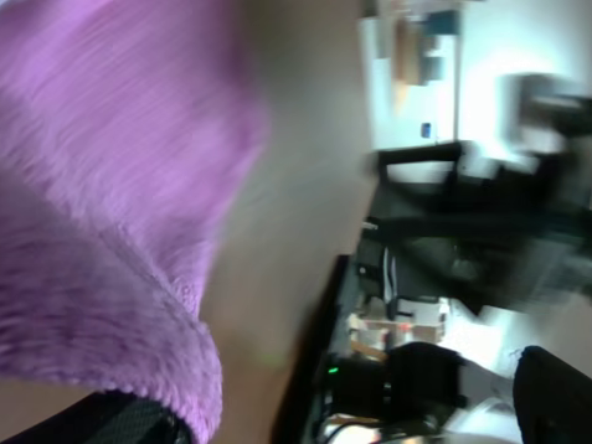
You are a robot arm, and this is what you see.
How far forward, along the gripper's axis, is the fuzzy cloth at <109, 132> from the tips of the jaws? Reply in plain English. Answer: 117 millimeters from the fingertips.
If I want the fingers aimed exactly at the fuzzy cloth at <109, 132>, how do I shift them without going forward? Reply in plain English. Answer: It needs 114 millimeters left and 27 millimeters up.
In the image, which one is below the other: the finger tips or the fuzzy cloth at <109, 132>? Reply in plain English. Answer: In the image, the finger tips are below the fuzzy cloth at <109, 132>.
